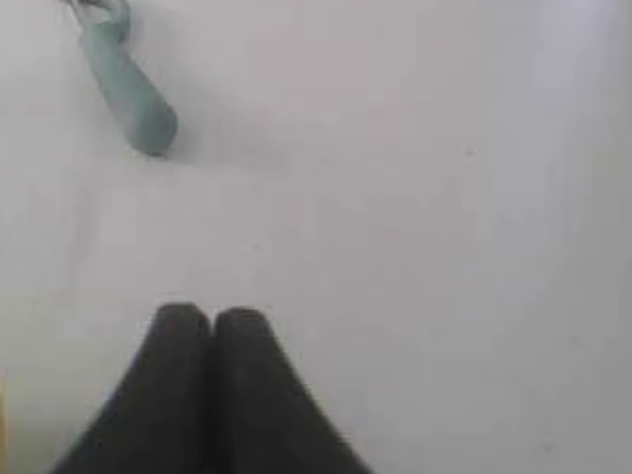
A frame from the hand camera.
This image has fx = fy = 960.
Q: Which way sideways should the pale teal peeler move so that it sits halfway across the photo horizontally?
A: right
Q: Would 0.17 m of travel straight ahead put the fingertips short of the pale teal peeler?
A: yes
